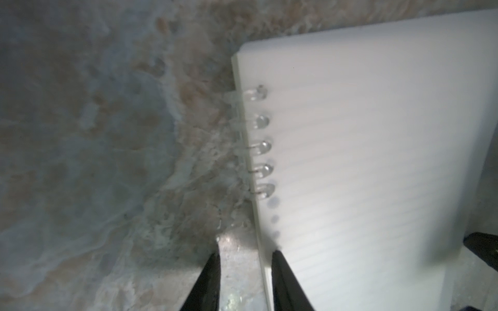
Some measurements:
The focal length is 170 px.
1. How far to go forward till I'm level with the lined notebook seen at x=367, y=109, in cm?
2.4 centimetres.
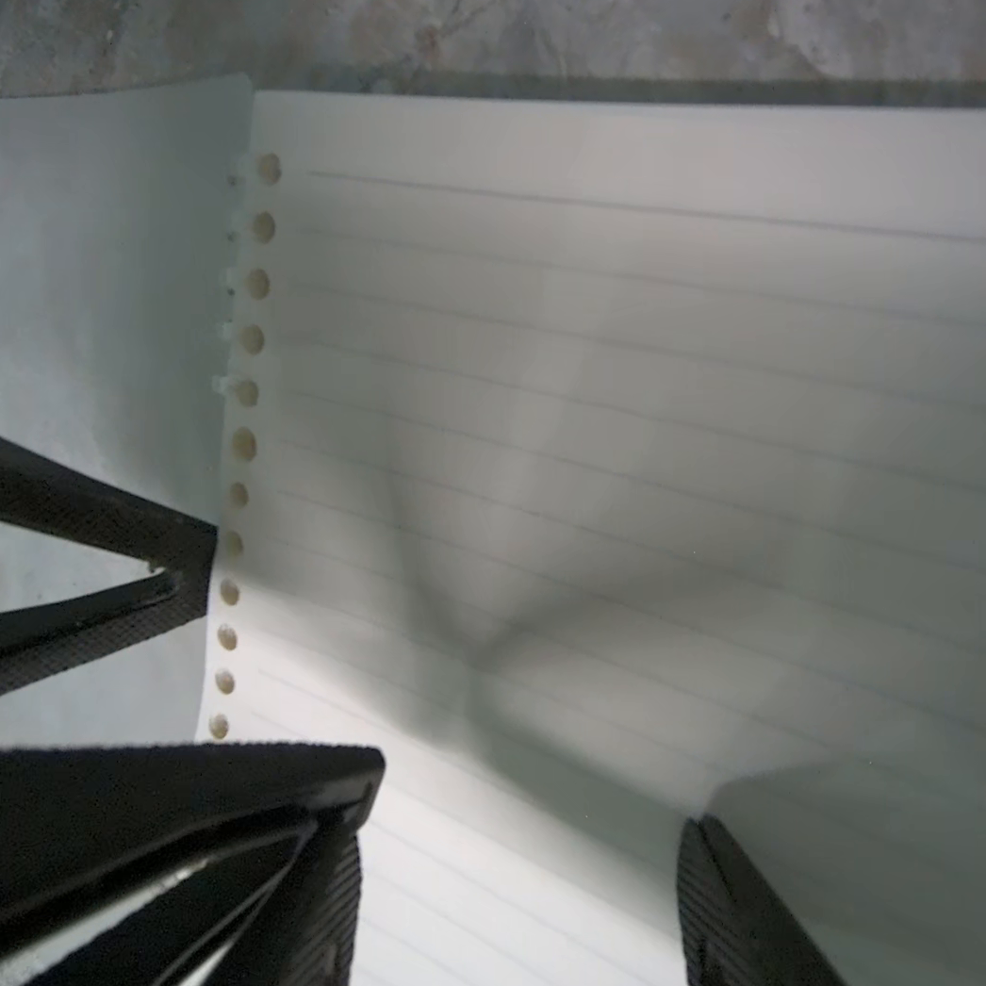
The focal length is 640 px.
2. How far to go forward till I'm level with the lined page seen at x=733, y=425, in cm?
3.0 centimetres.
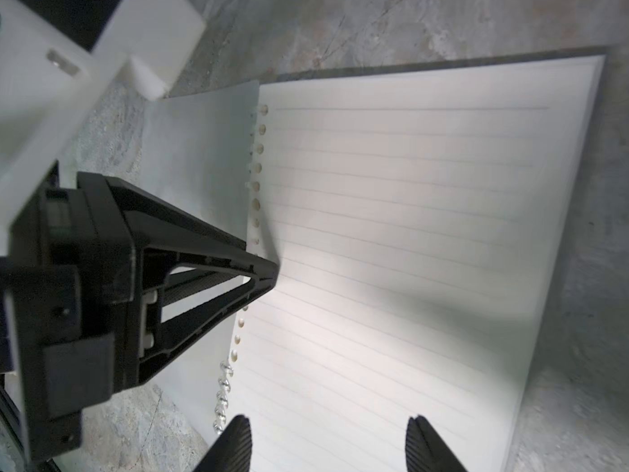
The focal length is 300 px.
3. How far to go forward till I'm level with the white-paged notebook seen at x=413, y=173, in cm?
7.4 centimetres.
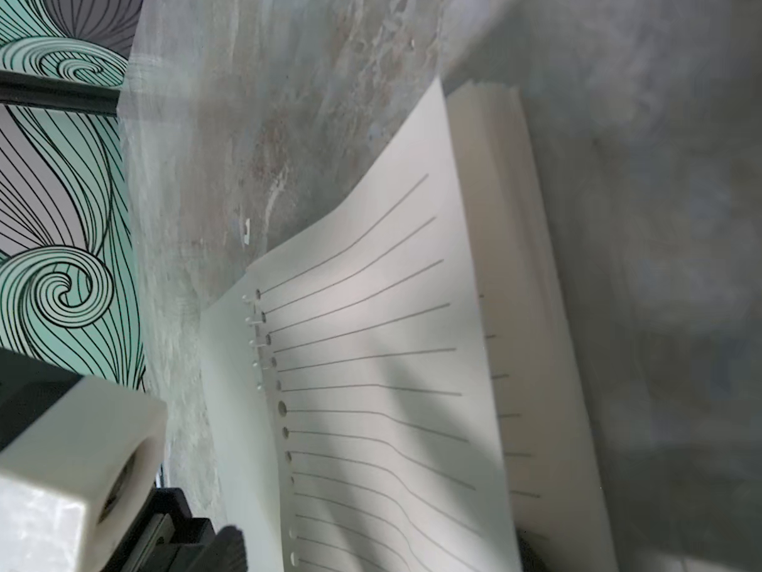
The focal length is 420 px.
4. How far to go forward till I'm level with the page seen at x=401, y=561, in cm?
2.4 centimetres.
